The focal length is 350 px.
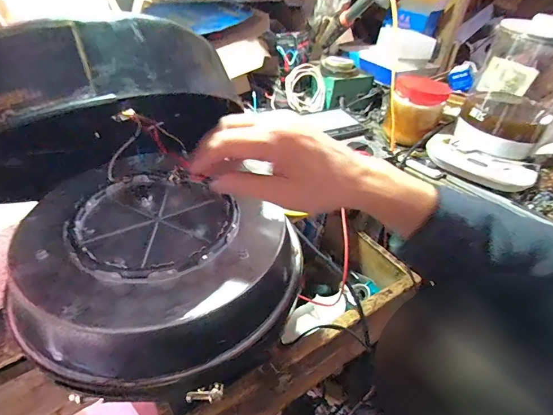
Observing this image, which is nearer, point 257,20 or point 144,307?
point 144,307

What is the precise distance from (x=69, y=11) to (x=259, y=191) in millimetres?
749

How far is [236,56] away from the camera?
2.391 feet

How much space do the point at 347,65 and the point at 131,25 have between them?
526 mm

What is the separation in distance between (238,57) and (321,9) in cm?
22.4

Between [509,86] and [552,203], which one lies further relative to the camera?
[509,86]

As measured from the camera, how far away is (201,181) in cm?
31.1

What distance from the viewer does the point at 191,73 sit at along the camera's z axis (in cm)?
29.6

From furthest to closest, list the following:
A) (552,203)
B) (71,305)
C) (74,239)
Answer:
(552,203)
(74,239)
(71,305)

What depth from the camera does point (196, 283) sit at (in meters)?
0.298

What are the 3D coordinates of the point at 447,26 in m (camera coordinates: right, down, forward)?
(0.472, -0.498, 0.984)

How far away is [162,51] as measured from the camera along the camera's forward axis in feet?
0.916

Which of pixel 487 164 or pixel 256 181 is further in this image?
pixel 487 164

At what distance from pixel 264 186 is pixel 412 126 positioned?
43.9 cm

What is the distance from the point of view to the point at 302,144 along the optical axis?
0.280m

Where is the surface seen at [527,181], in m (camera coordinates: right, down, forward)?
(0.384, -0.040, 0.543)

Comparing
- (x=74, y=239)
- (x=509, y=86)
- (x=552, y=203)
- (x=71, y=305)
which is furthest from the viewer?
(x=509, y=86)

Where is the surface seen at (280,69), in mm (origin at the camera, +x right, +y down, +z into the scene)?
(9, -295, 763)

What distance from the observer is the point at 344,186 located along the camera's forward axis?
0.970 ft

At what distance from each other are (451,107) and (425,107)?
15.3cm

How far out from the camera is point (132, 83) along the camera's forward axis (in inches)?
10.23

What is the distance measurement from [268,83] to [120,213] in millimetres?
539

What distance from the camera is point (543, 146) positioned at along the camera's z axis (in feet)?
1.875
